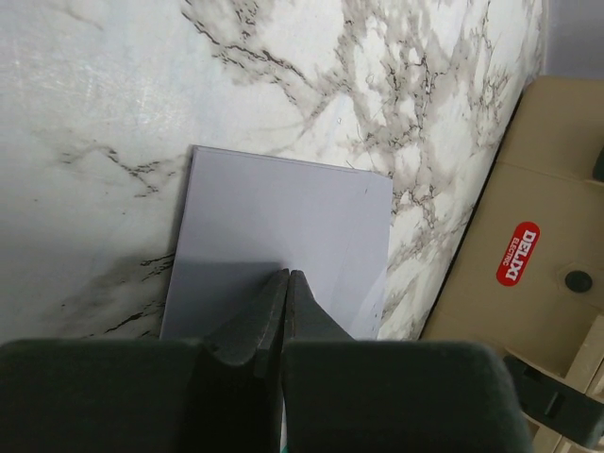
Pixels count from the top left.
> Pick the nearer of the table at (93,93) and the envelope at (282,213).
table
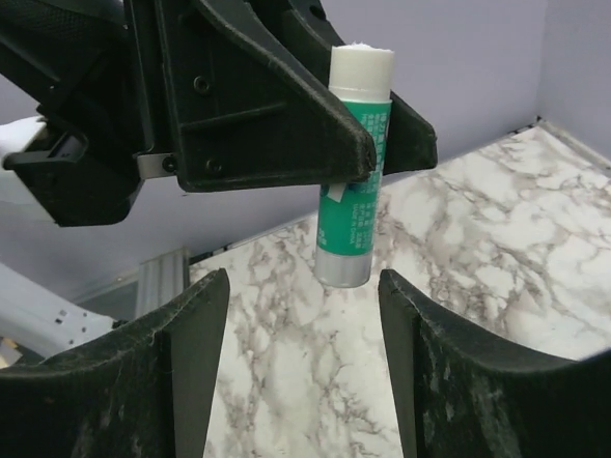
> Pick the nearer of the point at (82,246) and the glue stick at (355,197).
glue stick at (355,197)
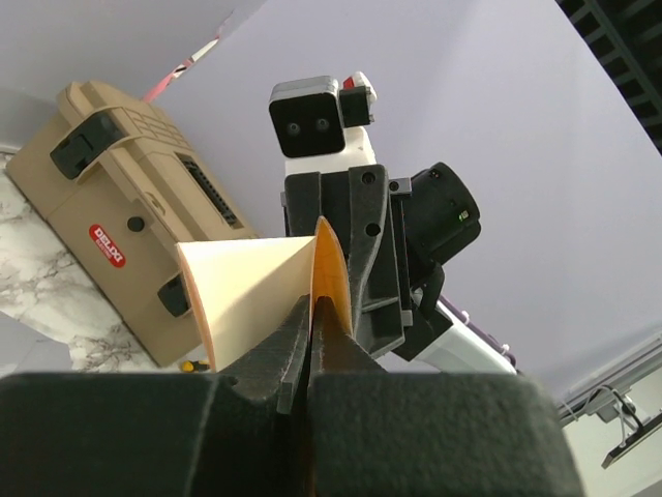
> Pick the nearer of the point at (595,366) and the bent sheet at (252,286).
bent sheet at (252,286)
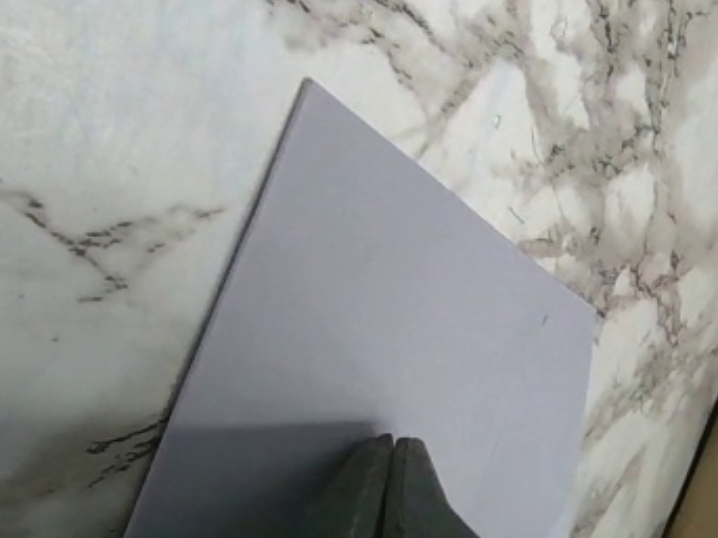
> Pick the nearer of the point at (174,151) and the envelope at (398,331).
point at (174,151)
